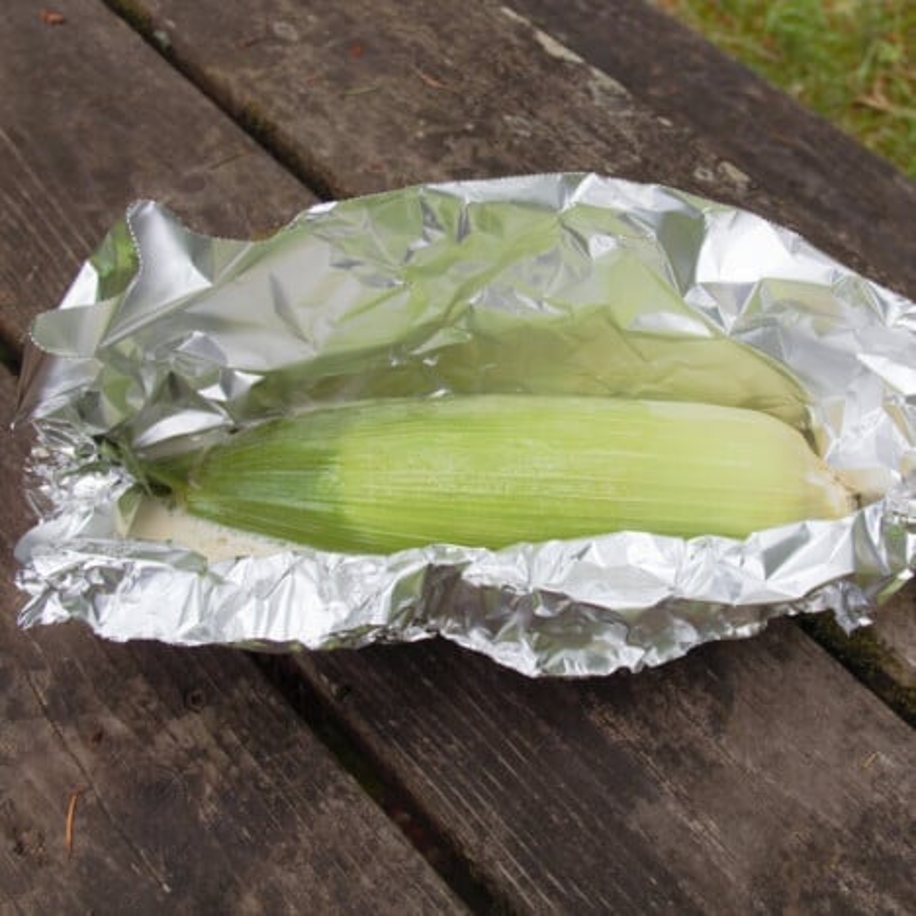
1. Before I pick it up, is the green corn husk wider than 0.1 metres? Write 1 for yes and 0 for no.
0
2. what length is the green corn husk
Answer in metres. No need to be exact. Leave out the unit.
0.23
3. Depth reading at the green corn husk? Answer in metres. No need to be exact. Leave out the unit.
0.56
